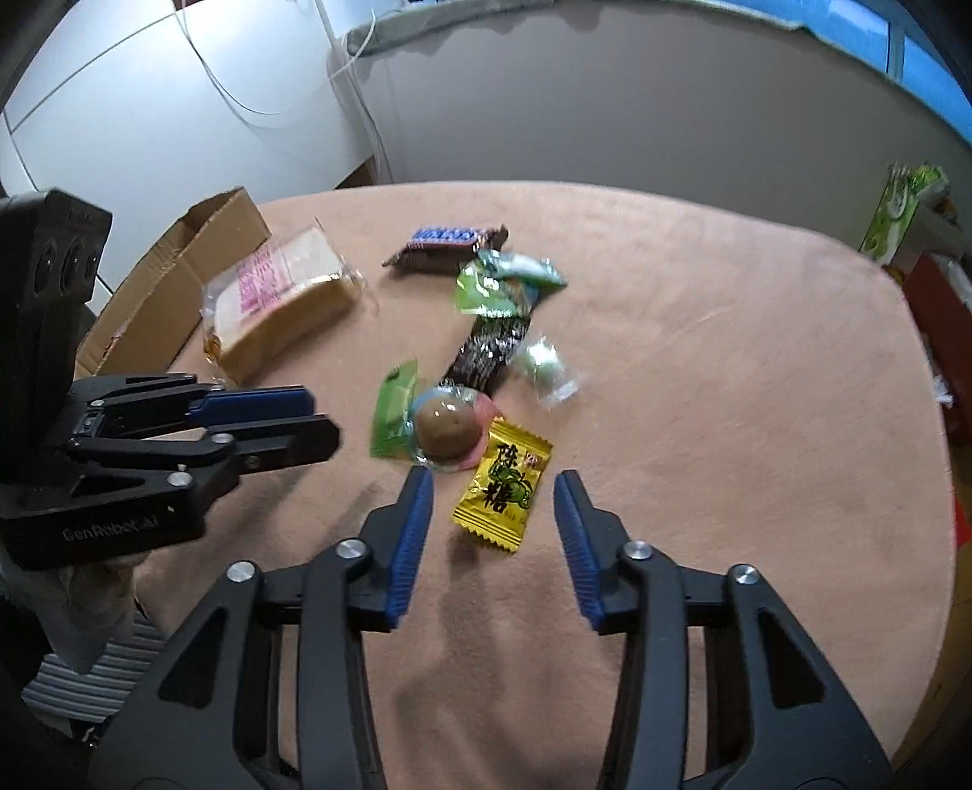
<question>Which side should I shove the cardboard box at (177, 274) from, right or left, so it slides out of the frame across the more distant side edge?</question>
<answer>Left</answer>
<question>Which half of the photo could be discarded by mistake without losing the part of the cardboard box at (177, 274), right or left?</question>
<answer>Right</answer>
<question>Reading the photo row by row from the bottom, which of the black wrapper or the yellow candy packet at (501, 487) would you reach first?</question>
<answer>The yellow candy packet</answer>
